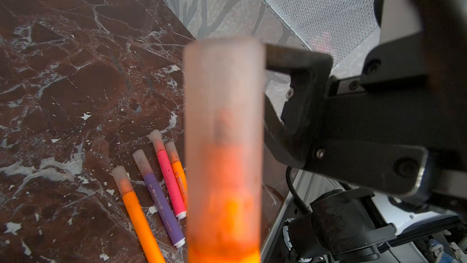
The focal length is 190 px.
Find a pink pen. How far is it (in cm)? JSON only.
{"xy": [179, 206], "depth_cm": 25.7}
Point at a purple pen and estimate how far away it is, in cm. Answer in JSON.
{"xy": [171, 225], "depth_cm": 24.0}
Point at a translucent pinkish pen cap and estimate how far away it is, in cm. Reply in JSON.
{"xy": [139, 158], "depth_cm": 26.4}
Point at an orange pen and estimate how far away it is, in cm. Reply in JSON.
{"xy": [153, 253], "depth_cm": 21.2}
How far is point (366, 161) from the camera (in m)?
0.088
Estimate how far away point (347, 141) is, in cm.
9.8
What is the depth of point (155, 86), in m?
0.376
